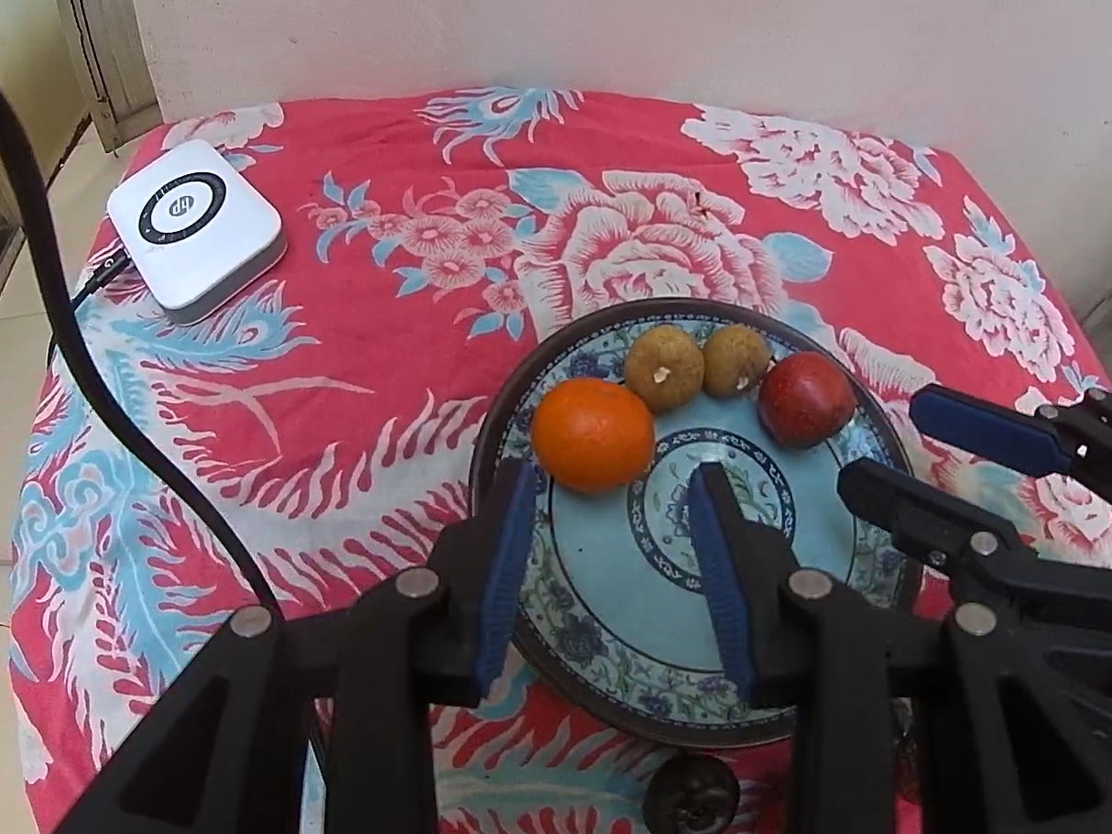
- the blue patterned plate at x=613, y=613 depth from viewpoint: 14.3 cm
- the orange at x=593, y=435 grasp width: 3.5 cm
- the orange at x=593, y=435 ↔ the blue patterned plate at x=613, y=613 distance: 5.1 cm
